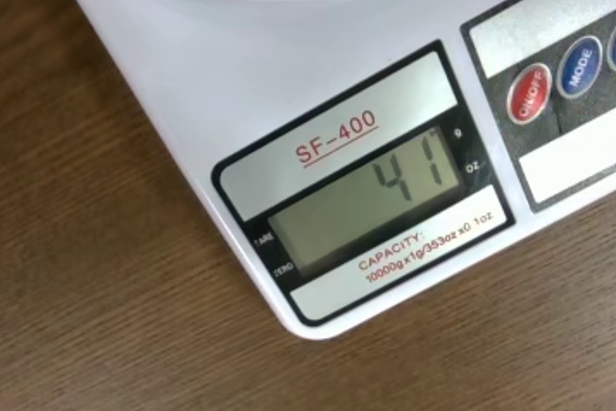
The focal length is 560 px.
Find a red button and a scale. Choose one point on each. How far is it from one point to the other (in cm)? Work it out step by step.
Red button: pixel (530, 88), depth ≈ 14.7 cm
Scale: pixel (404, 97), depth ≈ 14.4 cm
Offset in the image plane ≈ 3.4 cm
Depth offset = 14.7 - 14.4 = 0.3 cm
Distance = √(offset in the image plane² + depth offset²) = √(3.4² + 0.3²) = 3.4 cm
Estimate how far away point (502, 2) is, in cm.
13.8
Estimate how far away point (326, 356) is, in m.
0.188
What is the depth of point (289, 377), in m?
0.189
